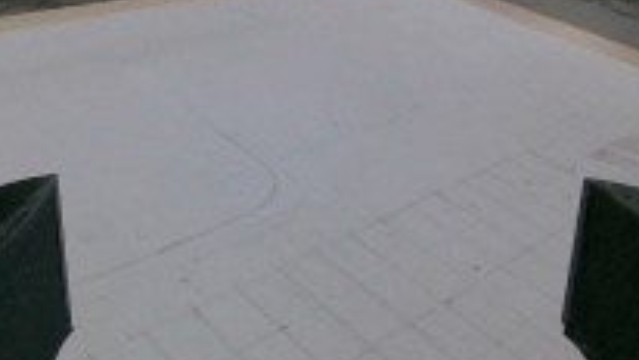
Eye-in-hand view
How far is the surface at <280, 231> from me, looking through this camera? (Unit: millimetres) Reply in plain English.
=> 274mm or so.
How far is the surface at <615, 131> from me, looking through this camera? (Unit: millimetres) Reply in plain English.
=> 407mm or so.
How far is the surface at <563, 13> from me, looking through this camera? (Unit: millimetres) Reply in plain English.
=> 2884mm or so.
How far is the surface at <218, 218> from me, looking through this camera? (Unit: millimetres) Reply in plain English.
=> 275mm or so.
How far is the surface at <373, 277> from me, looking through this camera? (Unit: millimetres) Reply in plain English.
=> 260mm or so.
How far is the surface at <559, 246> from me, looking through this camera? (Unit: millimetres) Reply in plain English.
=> 299mm or so.
